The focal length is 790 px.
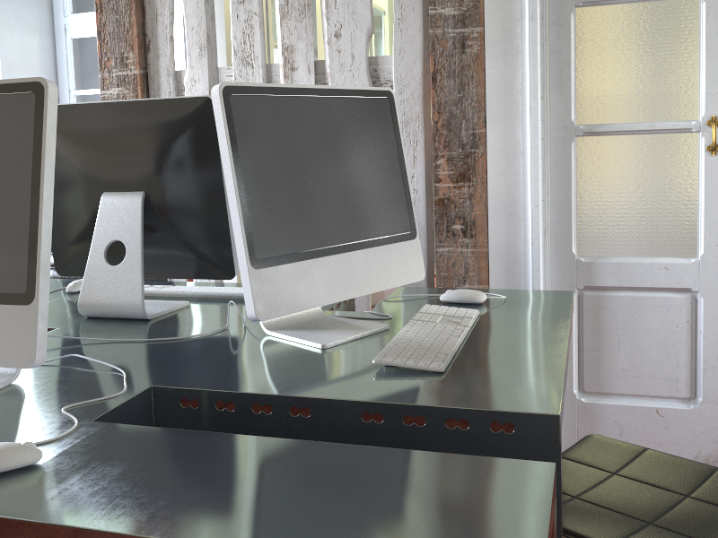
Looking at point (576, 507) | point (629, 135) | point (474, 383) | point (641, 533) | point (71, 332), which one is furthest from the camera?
point (629, 135)

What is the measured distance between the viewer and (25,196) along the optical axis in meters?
1.12

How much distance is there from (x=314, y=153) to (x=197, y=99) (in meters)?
0.35

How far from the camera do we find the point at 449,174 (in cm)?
266

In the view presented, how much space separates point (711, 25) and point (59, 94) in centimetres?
568

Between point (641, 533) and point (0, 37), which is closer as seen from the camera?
point (641, 533)

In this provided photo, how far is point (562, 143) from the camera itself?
259 cm

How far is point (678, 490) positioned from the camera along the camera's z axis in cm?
150

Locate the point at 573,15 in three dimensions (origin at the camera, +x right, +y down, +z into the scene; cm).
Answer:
(69, -81, 252)

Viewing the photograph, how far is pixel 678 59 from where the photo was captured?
2465 mm

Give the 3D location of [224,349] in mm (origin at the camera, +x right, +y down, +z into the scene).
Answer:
(-248, 148, 1475)

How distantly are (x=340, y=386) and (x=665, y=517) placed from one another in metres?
0.62

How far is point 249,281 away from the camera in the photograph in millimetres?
1348

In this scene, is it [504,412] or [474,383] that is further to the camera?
[474,383]

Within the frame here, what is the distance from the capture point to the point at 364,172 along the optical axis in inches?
62.7

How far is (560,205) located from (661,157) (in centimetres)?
34

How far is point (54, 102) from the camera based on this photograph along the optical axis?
1121mm

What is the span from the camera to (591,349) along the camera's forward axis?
2.68m

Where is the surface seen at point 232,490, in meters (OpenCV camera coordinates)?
(-0.14, 0.24, 0.89)

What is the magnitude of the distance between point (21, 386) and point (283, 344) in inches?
18.1

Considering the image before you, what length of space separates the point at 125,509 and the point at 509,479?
414 millimetres

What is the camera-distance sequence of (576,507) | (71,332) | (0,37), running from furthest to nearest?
(0,37) > (71,332) > (576,507)

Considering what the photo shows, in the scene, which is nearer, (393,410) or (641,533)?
(393,410)
